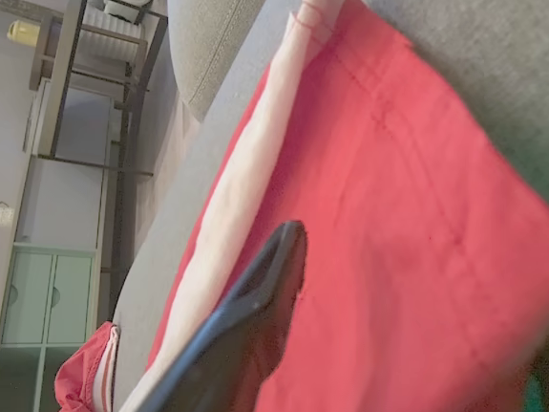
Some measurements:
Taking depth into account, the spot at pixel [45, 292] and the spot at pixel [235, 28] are 6.6 feet apart.
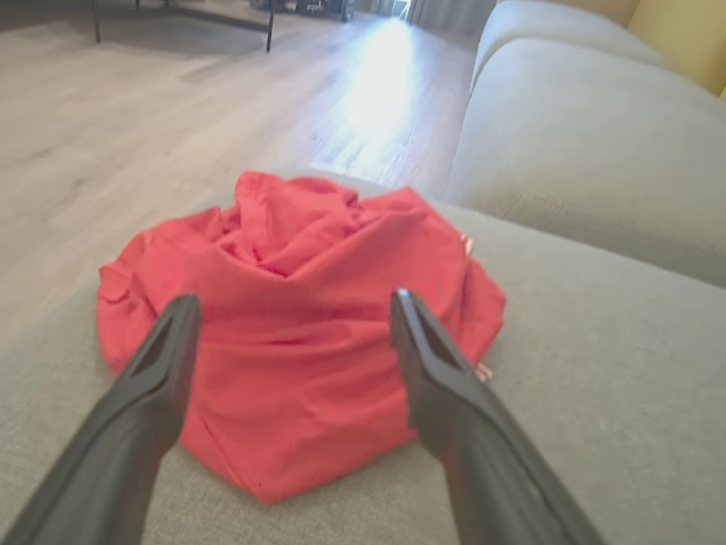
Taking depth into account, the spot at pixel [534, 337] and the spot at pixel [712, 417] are 0.3 feet apart.
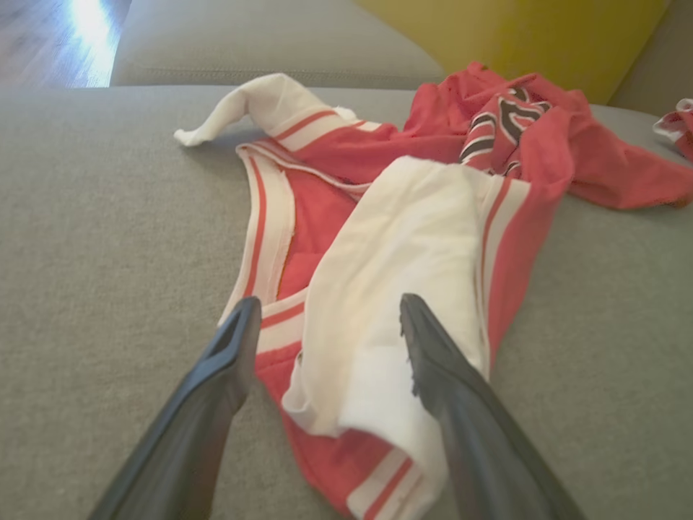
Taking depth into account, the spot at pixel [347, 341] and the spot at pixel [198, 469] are 0.2 feet apart.
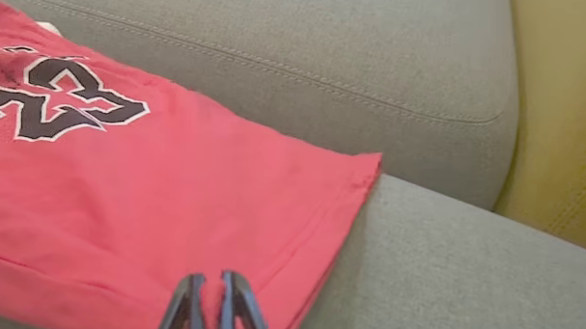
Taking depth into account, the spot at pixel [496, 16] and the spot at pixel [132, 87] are 1.6 feet apart.
